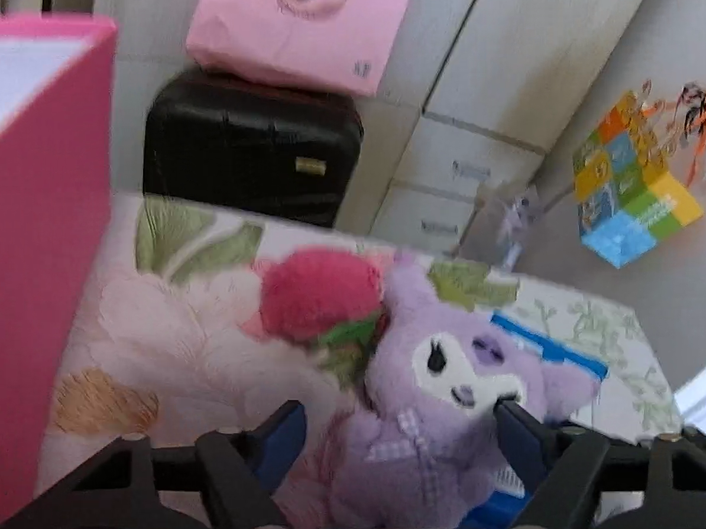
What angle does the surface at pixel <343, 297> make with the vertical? 55 deg
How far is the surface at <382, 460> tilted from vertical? 54 deg
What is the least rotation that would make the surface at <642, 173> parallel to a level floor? 85 deg
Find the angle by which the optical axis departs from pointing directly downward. 49 deg
